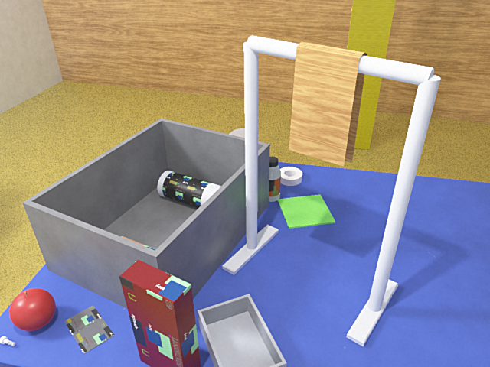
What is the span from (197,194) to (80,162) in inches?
76.42

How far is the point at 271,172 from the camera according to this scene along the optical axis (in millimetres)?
977

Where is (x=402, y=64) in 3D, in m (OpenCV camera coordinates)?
(0.195, -0.147, 0.511)

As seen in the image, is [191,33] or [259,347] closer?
[259,347]

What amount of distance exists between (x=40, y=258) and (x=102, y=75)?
230.6cm

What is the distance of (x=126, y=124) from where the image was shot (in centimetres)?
310.6

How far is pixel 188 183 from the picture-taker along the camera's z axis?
0.971 metres

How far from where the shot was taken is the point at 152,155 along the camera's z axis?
1022 millimetres

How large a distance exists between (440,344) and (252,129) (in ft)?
1.558

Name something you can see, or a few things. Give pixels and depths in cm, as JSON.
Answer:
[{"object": "bottle", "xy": [185, 189], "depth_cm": 96.6}]

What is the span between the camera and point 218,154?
0.985 m

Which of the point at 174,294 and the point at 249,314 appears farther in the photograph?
the point at 249,314

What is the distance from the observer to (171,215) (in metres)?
0.972

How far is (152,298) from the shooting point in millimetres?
539

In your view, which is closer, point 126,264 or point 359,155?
point 126,264

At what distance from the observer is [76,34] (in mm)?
3612

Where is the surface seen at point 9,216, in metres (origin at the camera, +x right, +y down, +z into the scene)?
(-1.242, 0.176, 2.181)

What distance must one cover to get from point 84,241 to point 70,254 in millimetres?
77
